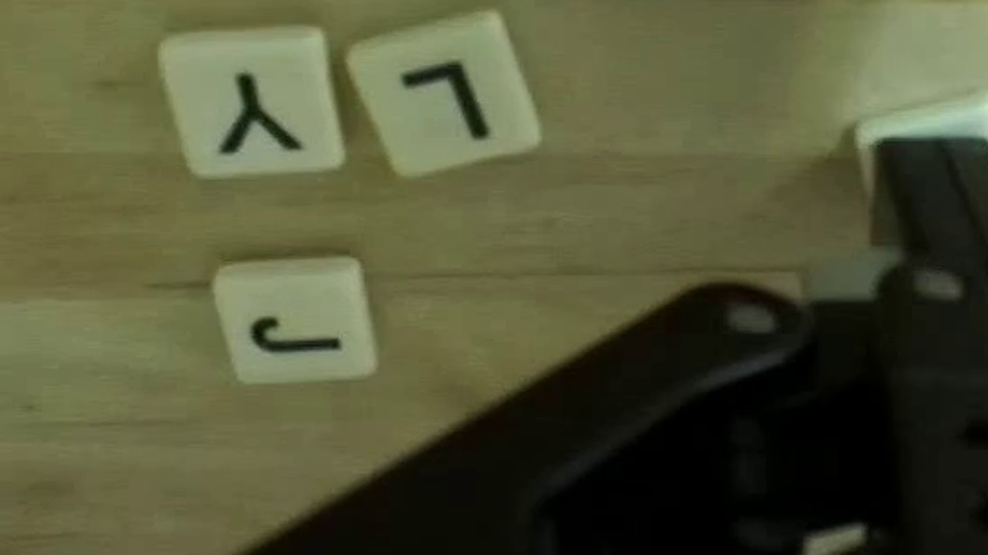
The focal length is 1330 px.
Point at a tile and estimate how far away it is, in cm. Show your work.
Pixel: (441, 84)
Opposite edges: (371, 114), (522, 76)
Size in pixels = sqrt((522 - 371)^2 + (114 - 76)^2) = 156 px
True size: about 1.9 cm
Depth = focal length * true size / size in pixels = 1330 * 1.9 / 156 = 16.2 cm
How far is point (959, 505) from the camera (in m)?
0.089
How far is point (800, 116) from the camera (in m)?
0.171
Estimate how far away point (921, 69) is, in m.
0.168
